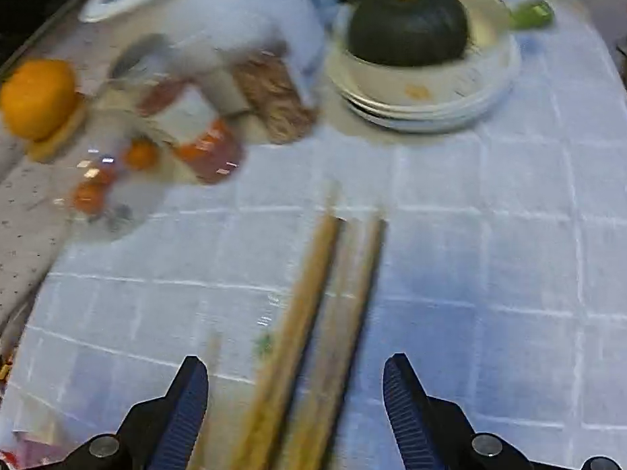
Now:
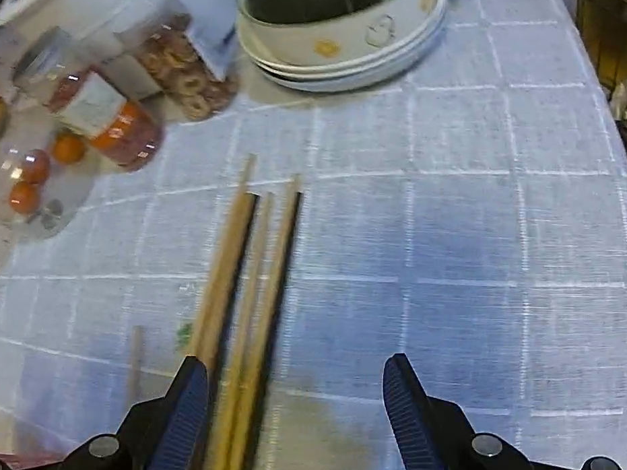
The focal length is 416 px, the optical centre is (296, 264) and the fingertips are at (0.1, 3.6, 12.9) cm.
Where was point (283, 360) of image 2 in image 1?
[364, 372]
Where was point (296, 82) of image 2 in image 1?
[384, 119]
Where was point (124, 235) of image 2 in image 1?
[202, 245]
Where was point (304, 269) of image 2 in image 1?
[386, 291]
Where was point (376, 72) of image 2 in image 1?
[455, 117]
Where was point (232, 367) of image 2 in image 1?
[313, 377]
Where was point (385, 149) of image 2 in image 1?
[461, 189]
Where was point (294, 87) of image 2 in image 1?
[380, 124]
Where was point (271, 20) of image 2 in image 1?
[370, 59]
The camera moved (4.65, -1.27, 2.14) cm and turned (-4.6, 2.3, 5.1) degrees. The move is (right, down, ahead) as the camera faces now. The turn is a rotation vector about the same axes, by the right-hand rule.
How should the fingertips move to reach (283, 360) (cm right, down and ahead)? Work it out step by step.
Same point in image 1: (364, 372)
Lens distortion: small
Corrected for the turn = (364, 372) rotated by (4.6, -2.3, -5.1) degrees = (354, 331)
Parallax in x = 354 - 283 = 71 px
Pixels from centre = 354 - 296 = 58 px
Depth = (focal length · move right - pixels from centre · move ahead) / parallax = (416 · 4.65 - 58 · 2.14) / 71 = (1934.4 - 124.12) / 71 = 1810.28 / 71 = 25.5 cm
Right of the camera = (x - centre x) · depth / focal length = (283 - 296) · 25.5 / 416 = -0.8 cm
Down from the camera = (y - centre y) · depth / focal length = (360 - 264) · 25.5 / 416 = 5.9 cm
Offset = (right, down, depth) - fingertips = (-0.8, 5.9, 25.5) - (0.1, 3.6, 12.9) = (-0.9, 2.3, 12.6) cm
Between the fingers? no
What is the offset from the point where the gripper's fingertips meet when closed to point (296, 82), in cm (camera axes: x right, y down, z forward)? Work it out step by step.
Same point in image 1: (384, 119)
Lens distortion: too large to triangulate
Depth by eye ≈ 28.5 cm
Right of the camera ≈ 0.0 cm
Down from the camera ≈ -13.4 cm
Offset = (right, down, depth) - fingertips = (0.0, -13.4, 28.5) - (0.1, 3.6, 12.9) = (-0.1, -17.0, 15.6) cm
Between the fingers? no
